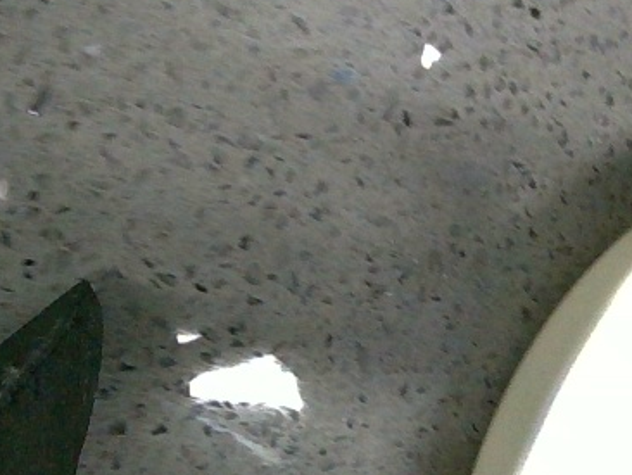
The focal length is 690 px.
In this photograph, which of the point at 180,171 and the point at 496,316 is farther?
the point at 496,316

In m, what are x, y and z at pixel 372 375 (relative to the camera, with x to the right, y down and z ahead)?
(0.010, 0.024, 0.123)

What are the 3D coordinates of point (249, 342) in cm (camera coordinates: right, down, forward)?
(-1.1, 1.7, 11.3)

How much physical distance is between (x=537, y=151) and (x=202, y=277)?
6.8 cm

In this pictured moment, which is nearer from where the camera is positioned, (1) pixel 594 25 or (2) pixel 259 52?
(2) pixel 259 52

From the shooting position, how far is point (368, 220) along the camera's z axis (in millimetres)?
119

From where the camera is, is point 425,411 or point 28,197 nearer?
point 28,197

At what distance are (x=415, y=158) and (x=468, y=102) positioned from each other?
1.5cm

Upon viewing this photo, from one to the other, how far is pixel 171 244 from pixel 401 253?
0.04 metres

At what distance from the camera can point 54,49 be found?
0.10 m

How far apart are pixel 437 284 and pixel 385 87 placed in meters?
0.04

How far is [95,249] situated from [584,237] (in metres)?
0.09

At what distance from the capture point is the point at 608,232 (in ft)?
0.46

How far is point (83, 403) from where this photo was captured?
0.311 feet

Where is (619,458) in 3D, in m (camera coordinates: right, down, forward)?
(0.060, 0.044, 0.141)

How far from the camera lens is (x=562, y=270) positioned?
0.447 ft

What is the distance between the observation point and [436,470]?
0.426 ft

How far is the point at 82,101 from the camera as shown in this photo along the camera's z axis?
0.10m

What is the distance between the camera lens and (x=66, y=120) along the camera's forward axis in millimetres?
99

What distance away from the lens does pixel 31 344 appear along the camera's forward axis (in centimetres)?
8.5
